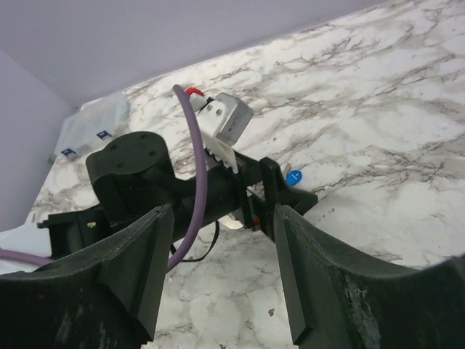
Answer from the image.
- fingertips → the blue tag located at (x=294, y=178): 30.8 centimetres
